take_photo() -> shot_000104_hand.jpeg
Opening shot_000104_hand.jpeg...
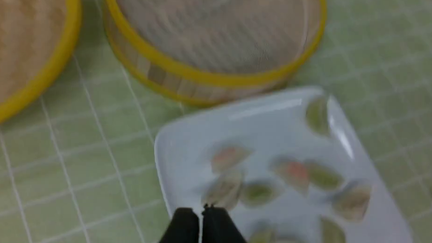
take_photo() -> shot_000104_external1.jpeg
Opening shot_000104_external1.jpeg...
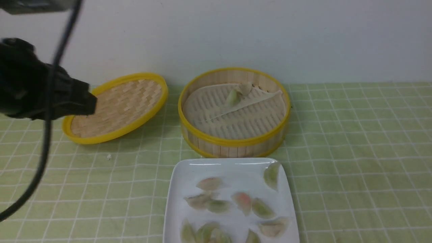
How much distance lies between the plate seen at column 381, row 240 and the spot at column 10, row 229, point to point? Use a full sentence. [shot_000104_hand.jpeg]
Measured point to point, the plate seen at column 381, row 240 and the spot at column 10, row 229 are 37.2 cm apart.
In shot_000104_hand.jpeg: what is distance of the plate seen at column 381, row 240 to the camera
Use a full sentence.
The camera's distance to the plate seen at column 381, row 240 comes out to 45.7 cm.
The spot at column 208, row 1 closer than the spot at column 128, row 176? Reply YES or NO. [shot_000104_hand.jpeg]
NO
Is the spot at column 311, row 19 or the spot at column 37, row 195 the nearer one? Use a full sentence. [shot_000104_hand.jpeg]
In the depth comparison of the spot at column 311, row 19 and the spot at column 37, row 195, the closer one is the spot at column 37, row 195.
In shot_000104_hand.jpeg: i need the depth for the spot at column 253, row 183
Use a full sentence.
Looking through the camera, the spot at column 253, row 183 is about 43.8 cm away.
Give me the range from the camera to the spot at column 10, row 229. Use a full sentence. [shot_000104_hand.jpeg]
Measured from the camera, the spot at column 10, row 229 is 37.2 cm away.
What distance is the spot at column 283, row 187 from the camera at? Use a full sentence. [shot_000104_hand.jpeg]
As far as I can tell, the spot at column 283, row 187 is 45.1 cm from the camera.
